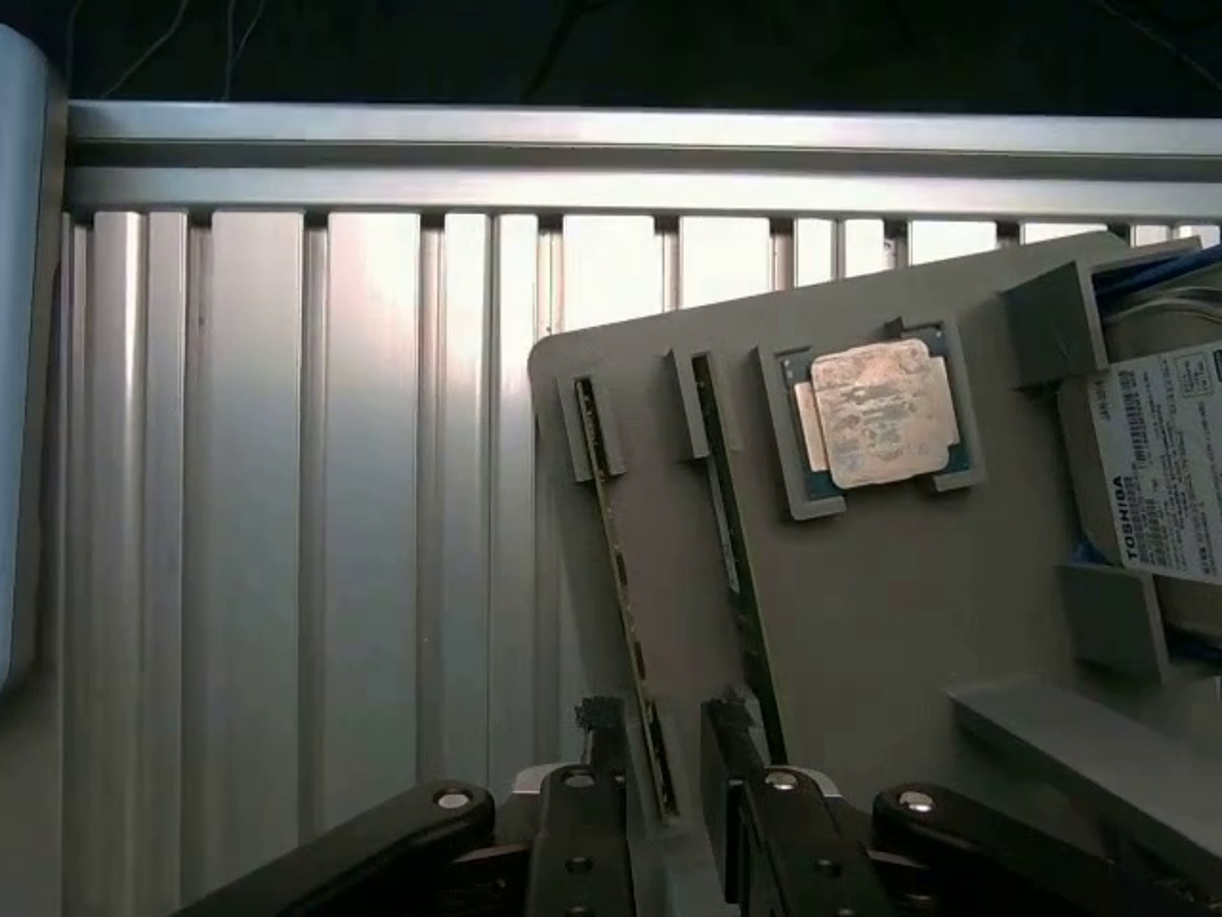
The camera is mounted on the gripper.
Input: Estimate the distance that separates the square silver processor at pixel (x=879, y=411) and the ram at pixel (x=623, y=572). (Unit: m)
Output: about 0.096 m
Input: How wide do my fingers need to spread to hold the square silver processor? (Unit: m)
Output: about 0.043 m
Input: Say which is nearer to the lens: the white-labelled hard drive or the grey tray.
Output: the white-labelled hard drive
